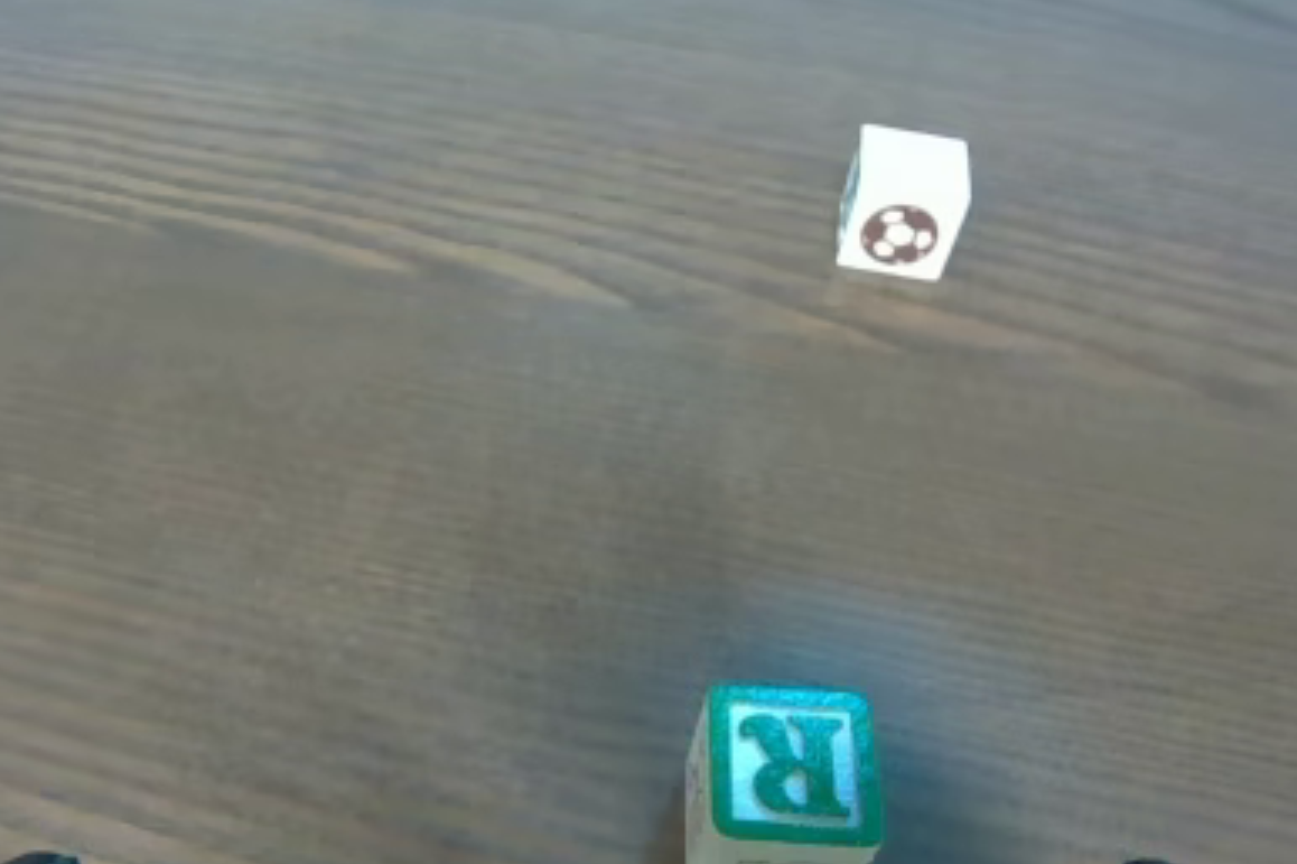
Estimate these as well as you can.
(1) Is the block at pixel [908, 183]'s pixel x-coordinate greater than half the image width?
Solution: yes
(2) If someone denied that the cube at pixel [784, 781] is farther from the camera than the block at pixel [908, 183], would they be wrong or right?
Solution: right
